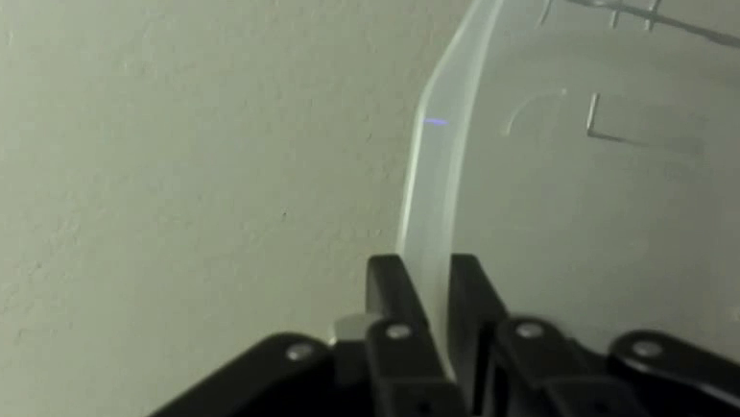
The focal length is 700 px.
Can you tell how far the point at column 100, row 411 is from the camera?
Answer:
0.470 meters
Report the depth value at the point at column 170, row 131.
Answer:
0.480 meters
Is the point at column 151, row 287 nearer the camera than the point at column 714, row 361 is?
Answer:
no
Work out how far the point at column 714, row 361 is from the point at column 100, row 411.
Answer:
0.439 meters
